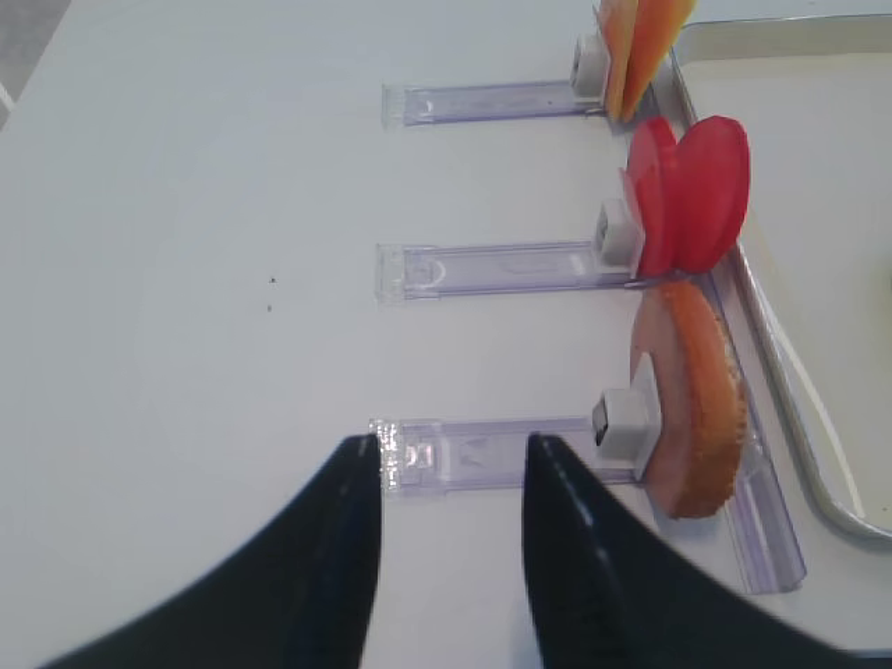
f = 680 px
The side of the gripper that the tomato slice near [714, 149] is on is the right.
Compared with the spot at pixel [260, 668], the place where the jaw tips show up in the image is higher.
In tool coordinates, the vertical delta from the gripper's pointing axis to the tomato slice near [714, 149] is 0.018 m up.
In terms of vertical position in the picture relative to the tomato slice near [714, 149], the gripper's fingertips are further down.
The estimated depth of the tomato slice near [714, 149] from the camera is 0.331 m.
